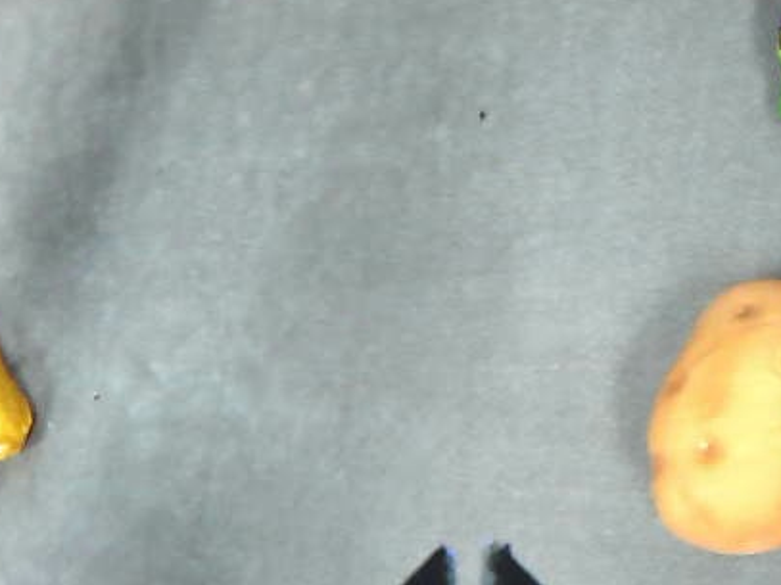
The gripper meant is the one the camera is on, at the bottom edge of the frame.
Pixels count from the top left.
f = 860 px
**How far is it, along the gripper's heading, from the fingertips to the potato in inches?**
5.1in.

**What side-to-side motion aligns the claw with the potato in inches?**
3.4in right.

